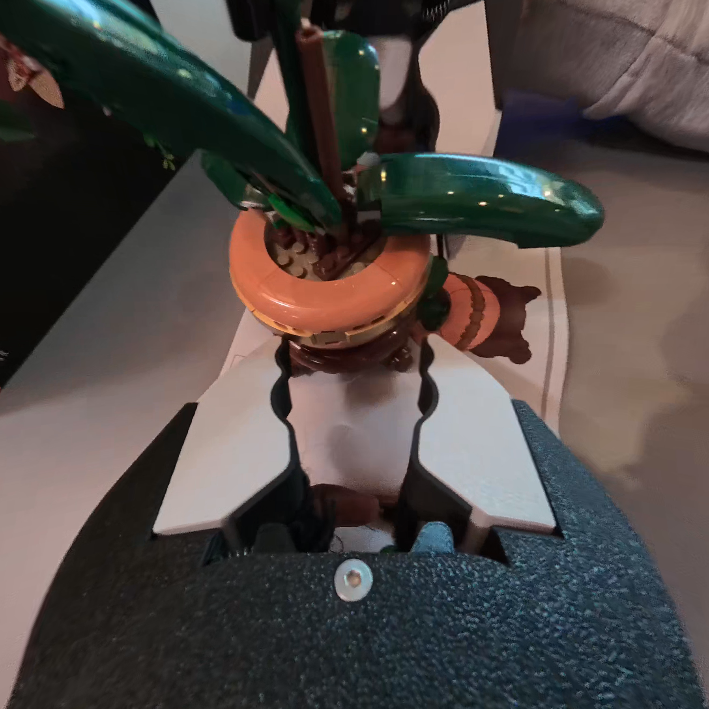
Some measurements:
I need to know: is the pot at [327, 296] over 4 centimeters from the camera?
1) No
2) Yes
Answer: 2)
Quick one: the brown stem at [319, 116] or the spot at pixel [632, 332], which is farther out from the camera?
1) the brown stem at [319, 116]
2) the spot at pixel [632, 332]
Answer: 2)
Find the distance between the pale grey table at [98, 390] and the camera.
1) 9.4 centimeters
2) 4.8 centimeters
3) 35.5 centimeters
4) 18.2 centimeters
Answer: 4)
